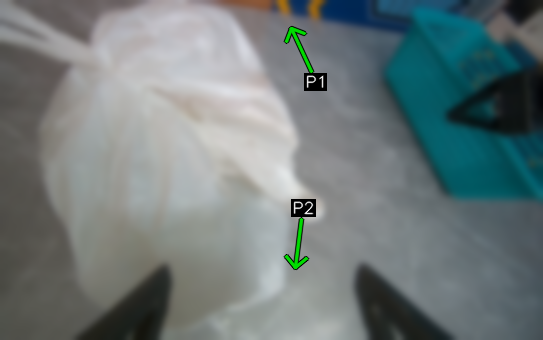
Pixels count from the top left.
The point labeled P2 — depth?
24.3cm
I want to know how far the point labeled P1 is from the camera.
41.7cm
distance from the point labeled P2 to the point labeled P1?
44.0cm
